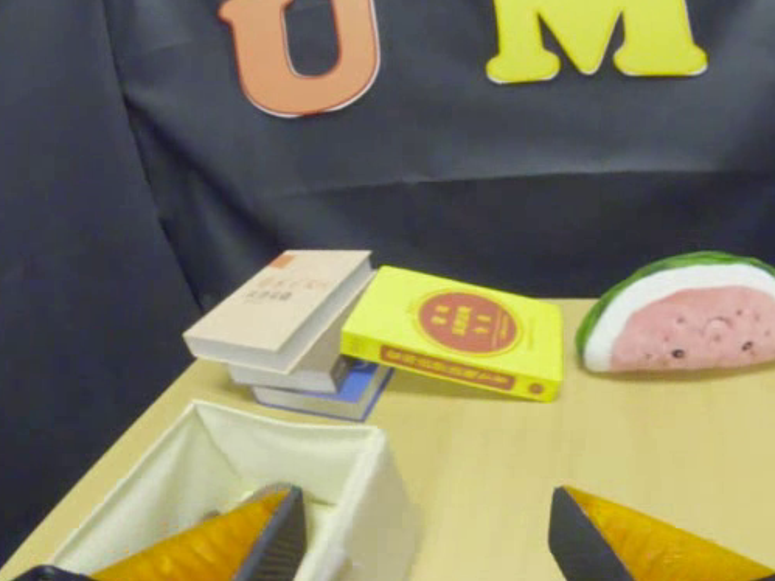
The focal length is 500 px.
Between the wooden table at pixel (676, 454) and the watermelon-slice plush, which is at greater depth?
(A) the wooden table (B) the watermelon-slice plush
(B)
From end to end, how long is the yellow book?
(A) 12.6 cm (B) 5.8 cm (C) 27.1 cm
(C)
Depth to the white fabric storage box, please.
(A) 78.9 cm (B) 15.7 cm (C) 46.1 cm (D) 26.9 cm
(D)
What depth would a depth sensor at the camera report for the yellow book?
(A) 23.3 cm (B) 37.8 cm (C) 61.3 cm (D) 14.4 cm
(C)
